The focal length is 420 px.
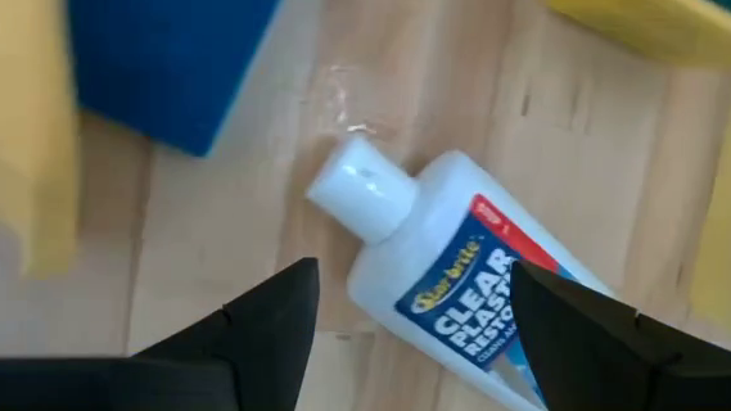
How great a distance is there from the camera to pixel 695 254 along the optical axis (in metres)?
0.23

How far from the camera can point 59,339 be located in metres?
0.13

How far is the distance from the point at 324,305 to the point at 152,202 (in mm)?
70

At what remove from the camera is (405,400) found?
0.18 metres

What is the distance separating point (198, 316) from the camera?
14.5cm

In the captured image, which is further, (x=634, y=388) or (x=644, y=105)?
(x=644, y=105)

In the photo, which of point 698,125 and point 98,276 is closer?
point 98,276

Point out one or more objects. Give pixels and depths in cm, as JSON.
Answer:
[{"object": "blue sponge", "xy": [172, 49], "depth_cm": 12.0}]

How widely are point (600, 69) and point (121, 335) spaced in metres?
0.22

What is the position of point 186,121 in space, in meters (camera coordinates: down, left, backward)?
(-0.025, 0.053, -0.125)

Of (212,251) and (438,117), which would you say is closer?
(212,251)

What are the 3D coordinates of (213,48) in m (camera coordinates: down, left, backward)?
(-0.046, 0.044, -0.123)

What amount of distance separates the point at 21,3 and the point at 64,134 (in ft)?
0.09

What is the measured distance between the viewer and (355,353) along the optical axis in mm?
166

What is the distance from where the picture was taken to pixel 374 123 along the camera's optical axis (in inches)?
6.14

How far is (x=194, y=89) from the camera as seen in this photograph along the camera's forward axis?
0.12 m

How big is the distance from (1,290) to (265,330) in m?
0.11

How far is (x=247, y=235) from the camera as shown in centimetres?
14.6
